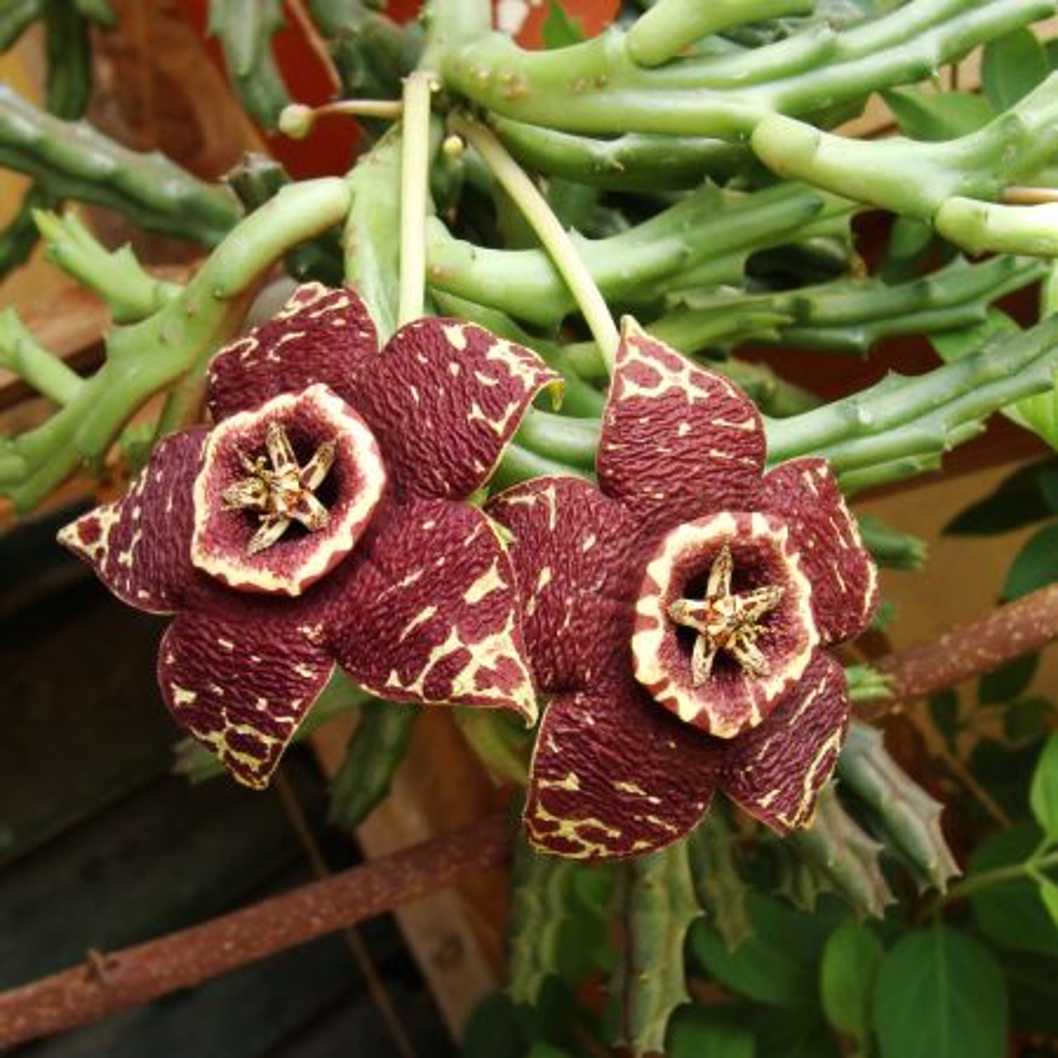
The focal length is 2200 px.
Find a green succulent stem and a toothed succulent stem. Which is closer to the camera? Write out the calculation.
Green succulent stem: at (626, 250), depth: about 22.6 cm
Toothed succulent stem: at (896, 805), depth: about 25.7 cm
Comparison: 22.6 < 25.7
Closer to the camera: green succulent stem
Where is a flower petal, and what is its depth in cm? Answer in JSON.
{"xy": [433, 612], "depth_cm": 18.6}
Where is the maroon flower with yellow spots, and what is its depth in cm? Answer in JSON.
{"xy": [680, 619], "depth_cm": 18.6}
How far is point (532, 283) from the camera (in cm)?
21.9
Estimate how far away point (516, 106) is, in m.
0.226
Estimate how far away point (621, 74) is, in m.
0.221
